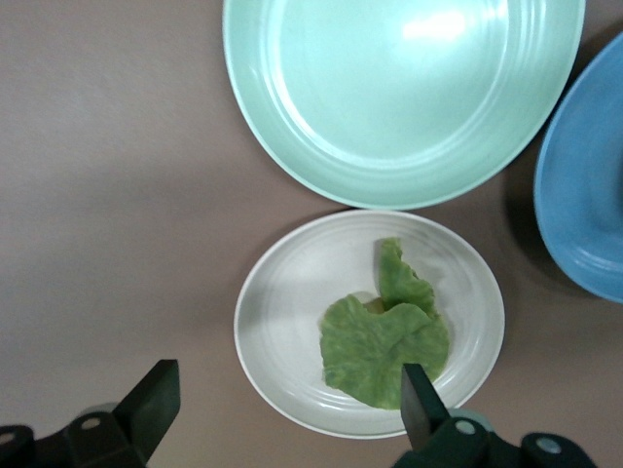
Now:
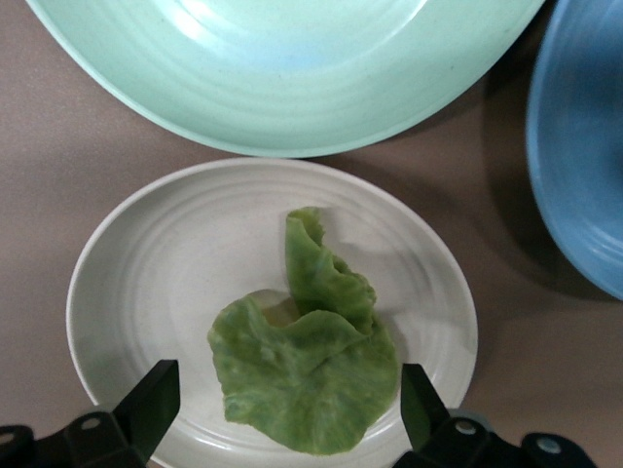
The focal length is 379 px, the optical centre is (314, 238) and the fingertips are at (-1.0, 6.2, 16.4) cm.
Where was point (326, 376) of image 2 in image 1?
[398, 351]
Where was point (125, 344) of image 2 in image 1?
[260, 330]
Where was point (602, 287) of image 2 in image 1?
[582, 285]
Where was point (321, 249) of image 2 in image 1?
[402, 263]
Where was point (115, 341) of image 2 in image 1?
[255, 328]
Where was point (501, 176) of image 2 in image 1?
[517, 216]
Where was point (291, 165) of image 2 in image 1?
[388, 213]
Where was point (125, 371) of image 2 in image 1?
[259, 349]
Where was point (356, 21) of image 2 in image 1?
[431, 126]
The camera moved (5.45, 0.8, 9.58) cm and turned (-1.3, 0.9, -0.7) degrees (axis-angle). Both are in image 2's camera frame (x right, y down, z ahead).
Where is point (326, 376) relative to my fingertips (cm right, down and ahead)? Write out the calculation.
In image 1: (398, 351)
Lens distortion: small
With the camera's turn undone = (398, 351) rotated by (1.3, -0.9, 0.7) degrees = (390, 342)
Parallax in x = 390 − 326 = 64 px
Pixels from centre = 390 − 314 = 76 px
Depth = (focal length × move right − pixels from centre × move ahead) / parallax = (379 × 5.45 − 76 × 9.58) / 64 = (2065.55 − 728.08) / 64 = 1337.47 / 64 = 20.9 cm
Right of the camera = (x − centre x) × depth / focal length = (326 − 314) × 20.9 / 379 = 0.7 cm
Down from the camera = (y − centre y) × depth / focal length = (376 − 238) × 20.9 / 379 = 7.6 cm
Offset = (right, down, depth) − fingertips = (0.7, 7.6, 20.9) − (-1.0, 6.2, 16.4) = (1.7, 1.4, 4.5) cm
Would closing now pinch that exact spot? no
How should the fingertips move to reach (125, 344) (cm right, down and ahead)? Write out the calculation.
In image 1: (260, 330)
Lens distortion: small
With the camera's turn undone = (260, 330) rotated by (1.3, -0.9, 0.7) degrees = (253, 320)
Parallax in x = 253 − 125 = 128 px
Pixels from centre = 253 − 314 = -61 px
Depth = (focal length × move right − pixels from centre × move ahead) / parallax = (379 × 5.45 − (-61) × 9.58) / 128 = (2065.55 − (-584.38)) / 128 = 2649.93 / 128 = 20.7 cm
Right of the camera ≈ -10.5 cm
Down from the camera ≈ 5.9 cm
Offset = (right, down, depth) − fingertips = (-10.5, 5.9, 20.7) − (-1.0, 6.2, 16.4) = (-9.5, -0.3, 4.3) cm
Would closing now pinch that exact spot? no
